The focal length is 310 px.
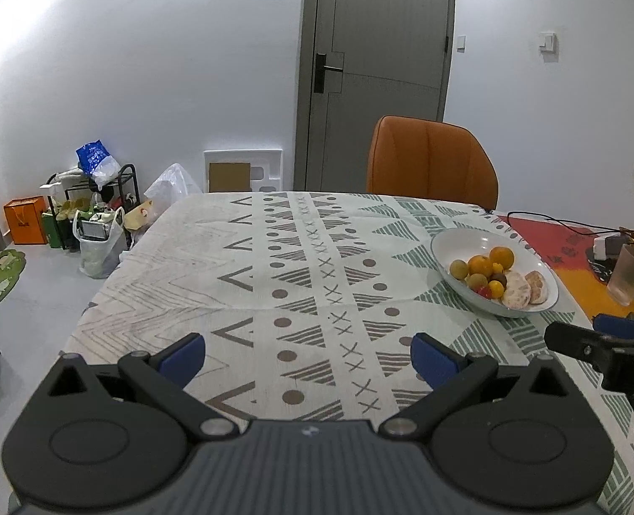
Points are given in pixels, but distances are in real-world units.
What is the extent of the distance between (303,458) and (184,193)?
171.6 centimetres

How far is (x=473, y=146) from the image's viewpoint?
2.927 feet

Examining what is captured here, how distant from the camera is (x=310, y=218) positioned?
53.6cm

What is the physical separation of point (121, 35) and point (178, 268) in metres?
1.820

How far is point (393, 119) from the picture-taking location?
85.0 cm

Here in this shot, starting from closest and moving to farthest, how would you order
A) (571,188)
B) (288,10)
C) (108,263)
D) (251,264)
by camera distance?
(251,264), (571,188), (288,10), (108,263)

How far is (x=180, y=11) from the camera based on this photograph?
1.207m

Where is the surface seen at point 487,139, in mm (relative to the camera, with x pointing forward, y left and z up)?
(1311, -851, 589)

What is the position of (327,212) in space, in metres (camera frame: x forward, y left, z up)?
(0.559, -0.018, 0.081)

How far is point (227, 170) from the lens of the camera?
1706mm

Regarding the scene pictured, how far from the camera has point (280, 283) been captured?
376 mm

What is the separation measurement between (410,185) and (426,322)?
0.642 m

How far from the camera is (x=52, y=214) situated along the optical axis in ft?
4.889

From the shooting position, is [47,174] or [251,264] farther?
[47,174]

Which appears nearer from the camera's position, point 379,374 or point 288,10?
point 379,374

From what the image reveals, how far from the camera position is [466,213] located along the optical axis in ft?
2.056

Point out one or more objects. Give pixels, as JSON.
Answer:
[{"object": "frosted cup", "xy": [630, 275]}]

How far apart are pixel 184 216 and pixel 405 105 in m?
1.596
